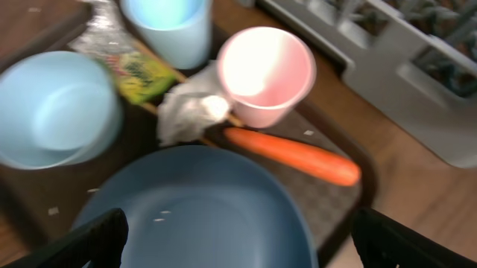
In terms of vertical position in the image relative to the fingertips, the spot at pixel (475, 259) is further down.
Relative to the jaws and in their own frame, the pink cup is 3 centimetres to the right, 3 centimetres up and 17 centimetres forward.
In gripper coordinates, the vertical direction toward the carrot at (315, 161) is down.
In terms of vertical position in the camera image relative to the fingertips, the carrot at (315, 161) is further up.
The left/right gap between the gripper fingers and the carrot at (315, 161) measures 7 centimetres to the right.
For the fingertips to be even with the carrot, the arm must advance 13 centimetres.
